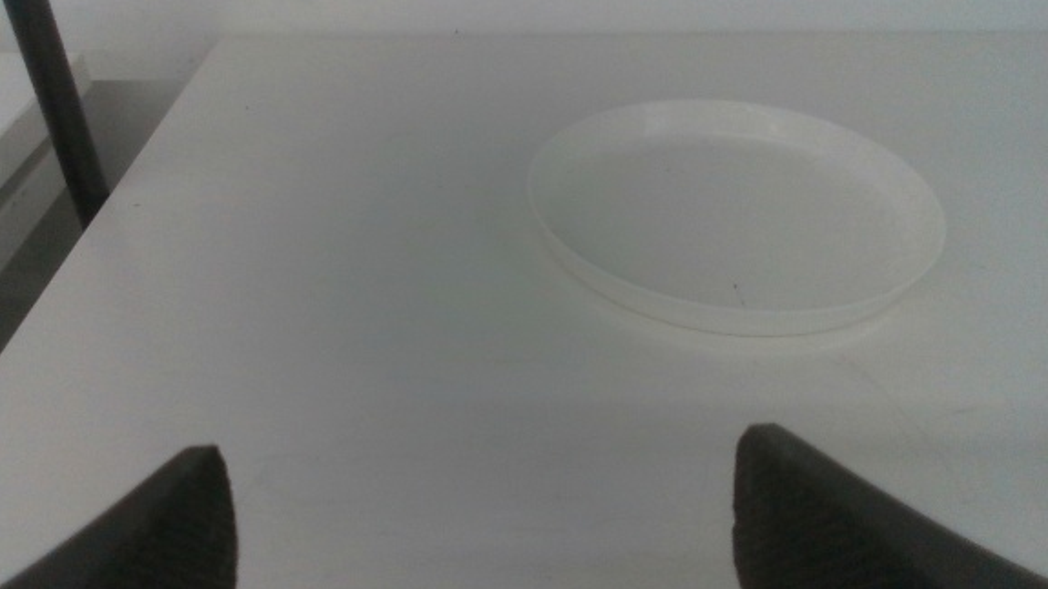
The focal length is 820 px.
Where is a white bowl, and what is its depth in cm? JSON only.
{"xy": [729, 212], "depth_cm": 39.7}
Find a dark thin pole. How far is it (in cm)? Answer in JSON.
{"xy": [70, 119], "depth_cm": 39.8}
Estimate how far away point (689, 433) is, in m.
0.293
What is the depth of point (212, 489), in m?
0.109
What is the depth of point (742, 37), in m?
0.579
